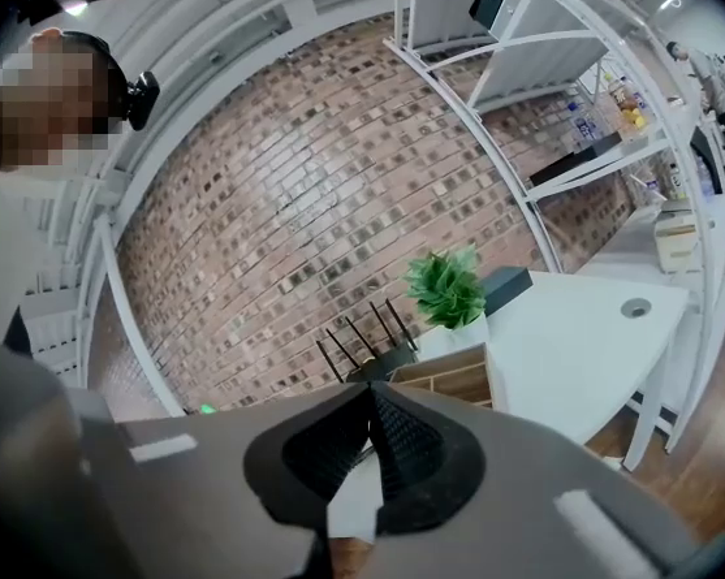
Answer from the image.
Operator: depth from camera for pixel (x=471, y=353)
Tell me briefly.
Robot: Approximately 29.7 cm.
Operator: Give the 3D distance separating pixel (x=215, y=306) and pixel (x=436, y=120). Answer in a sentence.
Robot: I get 129.3 cm.
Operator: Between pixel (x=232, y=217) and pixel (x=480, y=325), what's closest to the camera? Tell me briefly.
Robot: Looks like pixel (x=480, y=325).
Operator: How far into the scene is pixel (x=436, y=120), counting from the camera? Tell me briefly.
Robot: Somewhere near 61.5 cm.
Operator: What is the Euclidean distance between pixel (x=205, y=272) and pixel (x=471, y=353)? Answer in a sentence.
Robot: I get 111.6 cm.
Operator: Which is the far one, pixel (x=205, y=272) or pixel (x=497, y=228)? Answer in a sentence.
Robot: Pixel (x=205, y=272) sits farther back.
